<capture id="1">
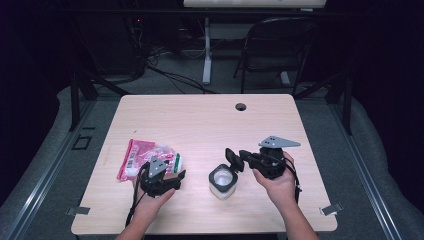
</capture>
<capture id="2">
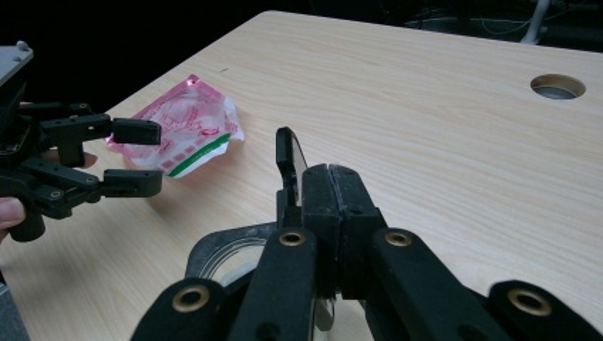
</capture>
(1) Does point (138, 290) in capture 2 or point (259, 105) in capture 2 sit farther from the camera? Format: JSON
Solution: {"result": "point (259, 105) in capture 2"}
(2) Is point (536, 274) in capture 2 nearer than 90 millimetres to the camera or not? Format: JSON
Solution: {"result": false}
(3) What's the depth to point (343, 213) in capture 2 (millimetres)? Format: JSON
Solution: {"result_mm": 80}
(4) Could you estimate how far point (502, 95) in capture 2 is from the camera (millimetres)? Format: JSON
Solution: {"result_mm": 351}
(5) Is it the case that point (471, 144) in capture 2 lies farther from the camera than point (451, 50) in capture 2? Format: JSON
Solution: {"result": false}
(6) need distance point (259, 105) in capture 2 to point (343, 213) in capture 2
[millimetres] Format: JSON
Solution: {"result_mm": 370}
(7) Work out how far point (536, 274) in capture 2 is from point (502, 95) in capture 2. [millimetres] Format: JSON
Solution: {"result_mm": 215}
